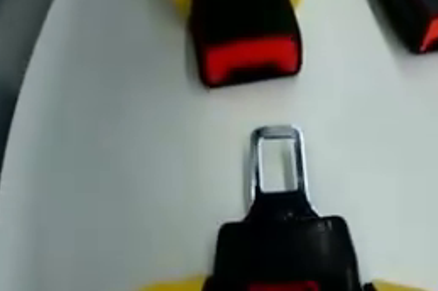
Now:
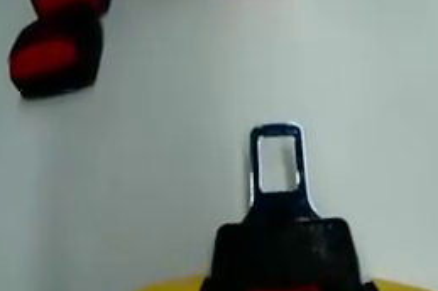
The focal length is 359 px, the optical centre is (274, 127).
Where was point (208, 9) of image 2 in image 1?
[415, 82]
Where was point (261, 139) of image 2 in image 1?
moved
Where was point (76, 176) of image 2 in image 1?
out of view
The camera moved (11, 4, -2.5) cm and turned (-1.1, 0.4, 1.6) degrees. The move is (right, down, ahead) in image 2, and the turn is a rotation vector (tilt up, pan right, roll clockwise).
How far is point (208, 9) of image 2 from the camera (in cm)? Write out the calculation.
Match in image 1: (415, 82)
Lens distortion: too large to triangulate
Estimated depth ≈ 20.0 cm
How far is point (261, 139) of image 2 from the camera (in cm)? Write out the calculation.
Match in image 1: it moved, so can't triangulate
Estimated depth ≈ 15.7 cm
